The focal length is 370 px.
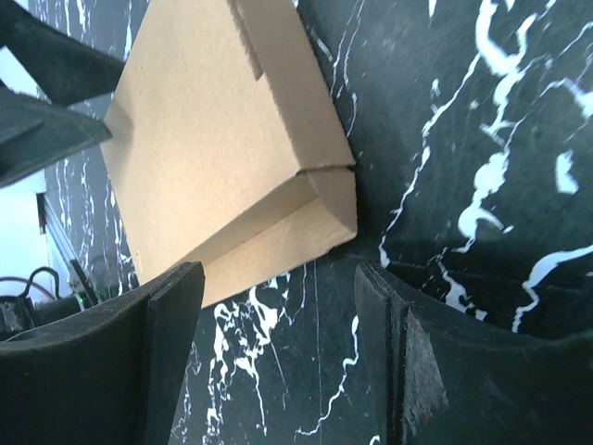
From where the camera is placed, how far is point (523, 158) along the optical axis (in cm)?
10.7

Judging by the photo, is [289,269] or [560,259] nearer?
[560,259]

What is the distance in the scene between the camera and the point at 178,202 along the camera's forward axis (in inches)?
7.96

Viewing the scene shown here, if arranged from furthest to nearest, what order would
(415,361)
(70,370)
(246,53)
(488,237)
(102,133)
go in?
1. (102,133)
2. (246,53)
3. (488,237)
4. (415,361)
5. (70,370)

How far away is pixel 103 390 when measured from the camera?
2.95 inches

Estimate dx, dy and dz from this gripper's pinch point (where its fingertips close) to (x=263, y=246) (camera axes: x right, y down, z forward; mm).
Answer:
(-10, -6, 43)

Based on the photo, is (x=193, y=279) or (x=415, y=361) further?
(x=193, y=279)

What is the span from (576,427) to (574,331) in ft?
0.251

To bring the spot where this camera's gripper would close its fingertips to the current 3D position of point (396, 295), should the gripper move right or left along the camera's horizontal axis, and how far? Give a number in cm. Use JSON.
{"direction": "right", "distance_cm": 3.7}

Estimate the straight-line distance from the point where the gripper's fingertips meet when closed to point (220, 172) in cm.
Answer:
5.2

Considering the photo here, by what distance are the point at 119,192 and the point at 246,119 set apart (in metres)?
0.167

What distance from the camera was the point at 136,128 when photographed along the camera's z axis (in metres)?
0.229

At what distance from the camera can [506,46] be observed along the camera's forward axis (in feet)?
0.346

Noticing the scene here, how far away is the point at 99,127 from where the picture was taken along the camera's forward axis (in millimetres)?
220

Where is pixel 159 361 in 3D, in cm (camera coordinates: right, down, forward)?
(-4.0, 3.9, 10.6)

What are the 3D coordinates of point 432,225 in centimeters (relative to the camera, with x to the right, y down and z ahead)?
(4.9, 0.0, 13.1)

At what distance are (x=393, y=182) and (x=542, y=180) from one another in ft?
0.162

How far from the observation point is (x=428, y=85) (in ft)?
0.406

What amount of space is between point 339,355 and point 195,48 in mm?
159

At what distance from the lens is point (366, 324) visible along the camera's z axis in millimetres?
148

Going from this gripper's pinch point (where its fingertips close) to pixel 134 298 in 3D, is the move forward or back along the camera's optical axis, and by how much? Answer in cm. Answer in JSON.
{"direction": "back", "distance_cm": 4.9}

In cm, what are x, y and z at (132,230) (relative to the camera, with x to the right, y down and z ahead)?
(-11.9, 0.3, 26.2)

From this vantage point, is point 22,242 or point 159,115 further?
point 22,242

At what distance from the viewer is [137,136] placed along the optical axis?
0.753ft

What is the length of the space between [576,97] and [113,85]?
0.985 feet

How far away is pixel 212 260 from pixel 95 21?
0.279 meters

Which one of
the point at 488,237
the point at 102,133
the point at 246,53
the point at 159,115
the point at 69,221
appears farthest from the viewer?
the point at 69,221
